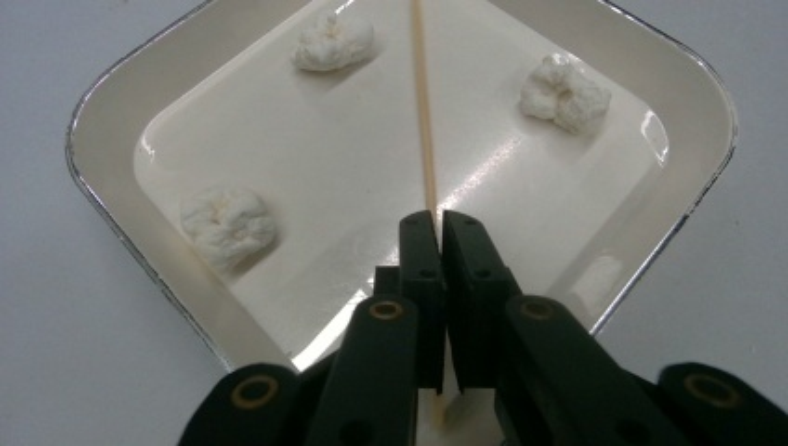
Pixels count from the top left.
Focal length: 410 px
how far away is the thin wooden stick @ (417,26) from the tray @ (203,116)
Somewhere around 81 mm.
The small dough scrap @ (227,225) — how wide is it in reality?
Probably around 21 mm.
What depth does the camera see the thin wooden stick @ (417,26) at?
It's about 146 mm away.
Which would the camera see as farther away: the small dough scrap @ (227,225) or the tray @ (203,116)?
That's the tray.
